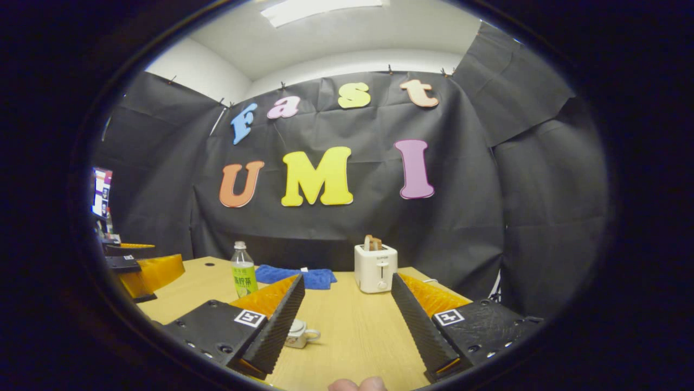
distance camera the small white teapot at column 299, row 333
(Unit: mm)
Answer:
~222 mm
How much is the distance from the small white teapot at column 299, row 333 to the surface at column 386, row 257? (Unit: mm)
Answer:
~368 mm
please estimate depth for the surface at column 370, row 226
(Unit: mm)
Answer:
~786 mm
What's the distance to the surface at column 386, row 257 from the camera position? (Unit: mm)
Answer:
~520 mm
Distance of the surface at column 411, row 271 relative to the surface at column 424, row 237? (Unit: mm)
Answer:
~193 mm
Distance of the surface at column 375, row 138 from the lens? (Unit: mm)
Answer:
~815 mm
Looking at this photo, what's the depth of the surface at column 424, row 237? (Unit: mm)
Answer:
~749 mm
